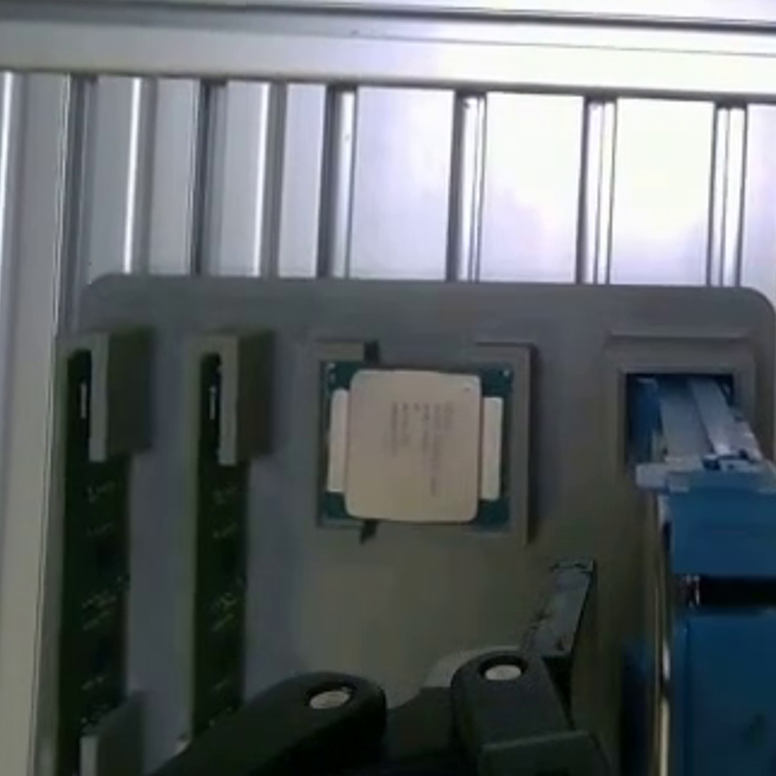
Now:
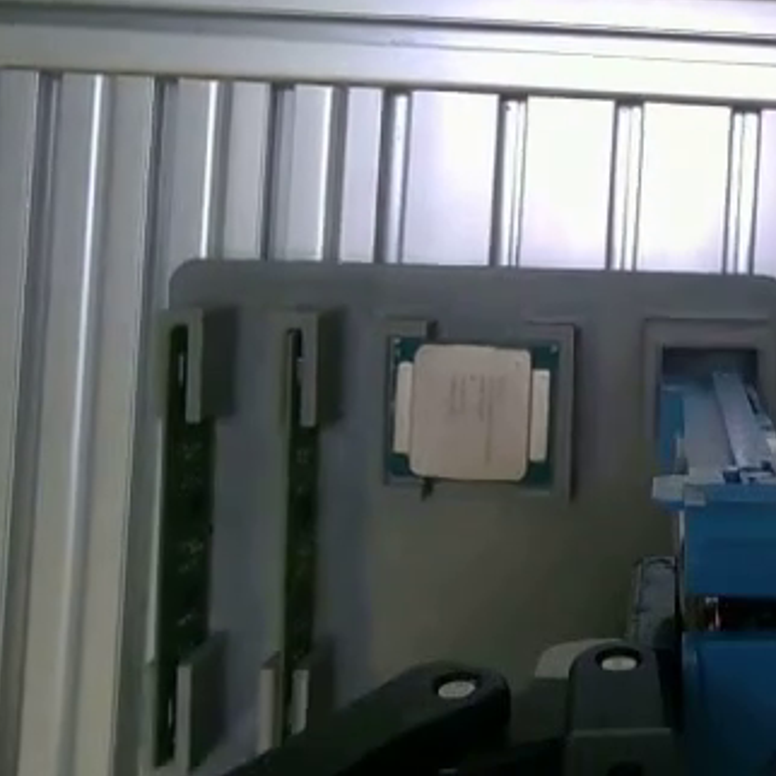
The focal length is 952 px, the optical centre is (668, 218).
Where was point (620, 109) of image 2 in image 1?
[590, 106]
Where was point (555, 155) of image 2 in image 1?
[518, 156]
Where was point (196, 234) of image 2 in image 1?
[119, 248]
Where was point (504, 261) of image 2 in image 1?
[464, 274]
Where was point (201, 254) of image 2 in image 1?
[123, 269]
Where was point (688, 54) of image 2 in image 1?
[664, 42]
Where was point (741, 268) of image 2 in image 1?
[726, 280]
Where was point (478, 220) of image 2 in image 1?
[434, 229]
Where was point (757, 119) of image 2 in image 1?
[744, 115]
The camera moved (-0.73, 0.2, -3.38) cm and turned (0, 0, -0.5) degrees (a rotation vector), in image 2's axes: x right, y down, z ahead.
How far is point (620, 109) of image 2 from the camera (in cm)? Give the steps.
In image 1: (590, 106)
Lens distortion: small
With the camera's turn undone = (590, 106) rotated by (0, 0, 0.5) degrees = (591, 105)
Disparity in x = 591 − 620 = -29 px
Pixels from centre = 591 − 668 = -77 px
Depth = (focal length × move right − pixels from centre × move ahead) / disparity = (952 × (-0.73) − (-77) × (-3.38)) / (-29) = (-694.96 − 260.26) / (-29) = -955.22 / (-29) = 32.9 cm
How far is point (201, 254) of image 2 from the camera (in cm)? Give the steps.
In image 1: (123, 269)
Lens distortion: small
With the camera's turn undone = (123, 269) rotated by (0, 0, 0.5) degrees = (123, 264)
Disparity in x = 123 − 201 = -78 px
Pixels from centre = 123 − 668 = -545 px
Depth = (focal length × move right − pixels from centre × move ahead) / disparity = (952 × (-0.73) − (-545) × (-3.38)) / (-78) = (-694.96 − 1842.1) / (-78) = -2537.06 / (-78) = 32.5 cm
